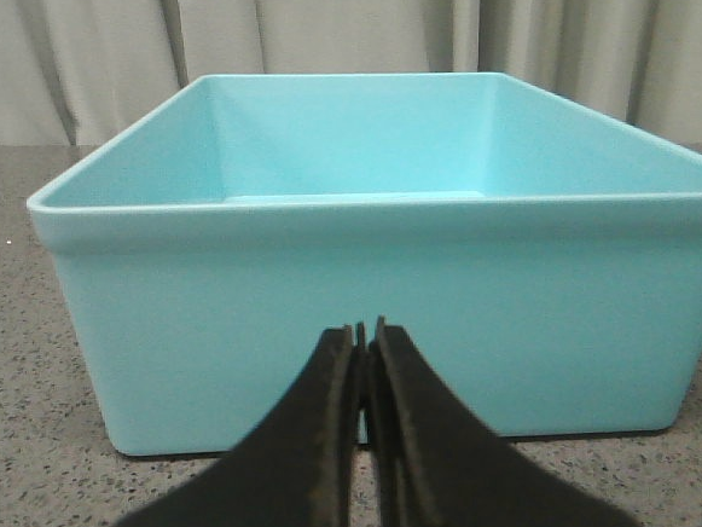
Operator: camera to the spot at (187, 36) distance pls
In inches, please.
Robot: ~23.7 in
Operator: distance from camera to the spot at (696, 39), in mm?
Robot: ~634 mm
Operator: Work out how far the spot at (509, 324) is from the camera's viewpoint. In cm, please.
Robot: ~20.3 cm
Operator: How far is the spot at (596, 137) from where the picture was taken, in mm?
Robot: ~294 mm
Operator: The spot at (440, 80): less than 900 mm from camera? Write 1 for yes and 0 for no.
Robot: 1
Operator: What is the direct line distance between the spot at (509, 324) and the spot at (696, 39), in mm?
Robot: ~601 mm
